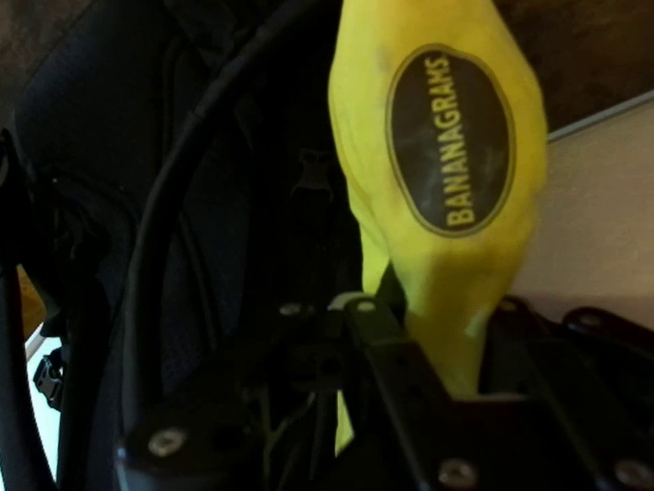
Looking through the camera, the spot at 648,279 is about 323 mm away.
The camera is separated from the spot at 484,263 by 122 mm.
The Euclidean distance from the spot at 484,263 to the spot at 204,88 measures 249 mm.
